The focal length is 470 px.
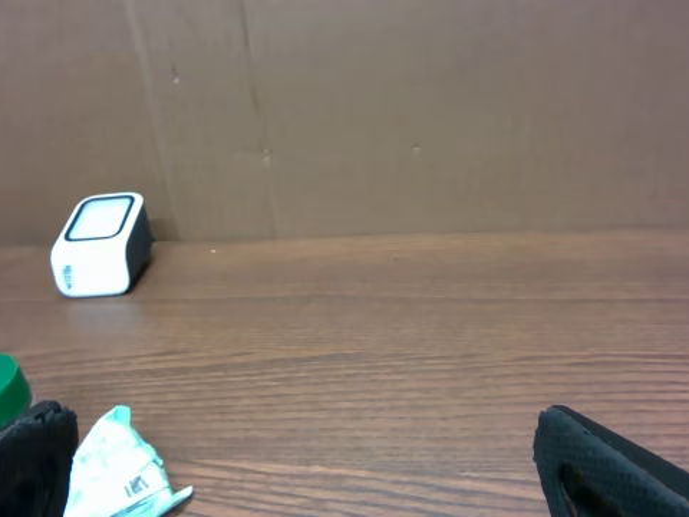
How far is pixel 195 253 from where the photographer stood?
62.8 cm

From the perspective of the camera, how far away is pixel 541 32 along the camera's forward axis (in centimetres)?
51.8

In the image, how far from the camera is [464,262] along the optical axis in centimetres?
55.2

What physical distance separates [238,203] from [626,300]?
46.9 centimetres

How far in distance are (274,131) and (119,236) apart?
230 millimetres

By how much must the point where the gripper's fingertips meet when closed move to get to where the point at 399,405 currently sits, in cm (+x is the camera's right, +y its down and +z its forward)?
(4.7, 7.6, 25.7)

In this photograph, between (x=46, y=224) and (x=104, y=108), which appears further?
(x=46, y=224)

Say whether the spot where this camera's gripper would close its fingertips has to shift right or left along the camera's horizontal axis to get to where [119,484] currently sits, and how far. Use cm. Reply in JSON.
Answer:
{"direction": "left", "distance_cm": 12.7}

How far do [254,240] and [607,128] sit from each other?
46.0 centimetres

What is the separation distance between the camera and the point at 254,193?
63.3cm

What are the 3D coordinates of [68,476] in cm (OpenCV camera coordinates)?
(-5.5, 4.3, 8.9)

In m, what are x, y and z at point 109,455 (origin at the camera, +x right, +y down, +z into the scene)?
(-0.146, 0.122, 0.278)

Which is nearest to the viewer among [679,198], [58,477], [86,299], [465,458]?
[58,477]

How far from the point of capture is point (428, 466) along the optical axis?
0.302 m

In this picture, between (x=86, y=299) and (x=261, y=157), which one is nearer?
(x=86, y=299)

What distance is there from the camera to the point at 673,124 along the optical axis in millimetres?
546

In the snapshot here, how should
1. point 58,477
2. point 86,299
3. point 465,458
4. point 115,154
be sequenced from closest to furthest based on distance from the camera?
point 58,477
point 465,458
point 86,299
point 115,154

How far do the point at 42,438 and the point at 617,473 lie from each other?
96 millimetres

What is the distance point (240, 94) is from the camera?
0.576 m

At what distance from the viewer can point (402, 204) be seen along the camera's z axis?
2.031 feet

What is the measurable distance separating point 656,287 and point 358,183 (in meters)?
0.345

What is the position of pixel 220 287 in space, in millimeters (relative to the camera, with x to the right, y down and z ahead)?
(-146, 34, 537)

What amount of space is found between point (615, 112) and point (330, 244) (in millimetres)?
366

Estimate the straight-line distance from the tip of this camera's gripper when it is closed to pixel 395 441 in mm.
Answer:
247

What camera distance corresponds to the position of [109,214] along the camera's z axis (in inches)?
21.95

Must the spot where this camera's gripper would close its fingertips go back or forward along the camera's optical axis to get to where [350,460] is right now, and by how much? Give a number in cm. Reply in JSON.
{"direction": "forward", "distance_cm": 21.5}
